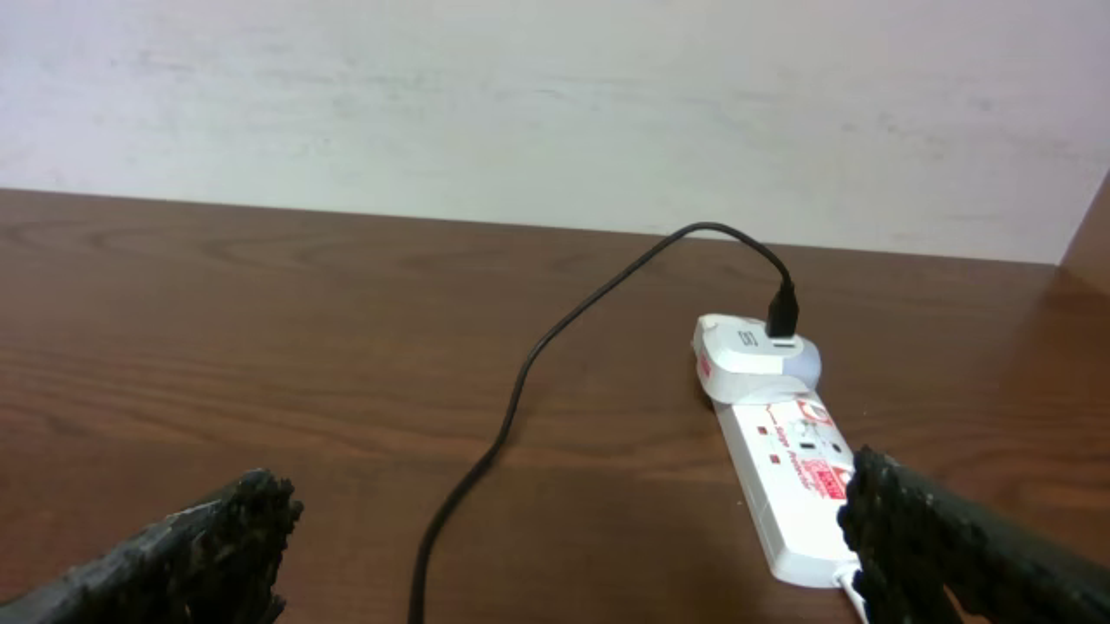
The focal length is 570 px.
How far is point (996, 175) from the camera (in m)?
0.580
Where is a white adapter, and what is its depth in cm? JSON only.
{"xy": [757, 371], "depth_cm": 33.0}
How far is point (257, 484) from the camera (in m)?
0.088
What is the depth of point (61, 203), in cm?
59.3
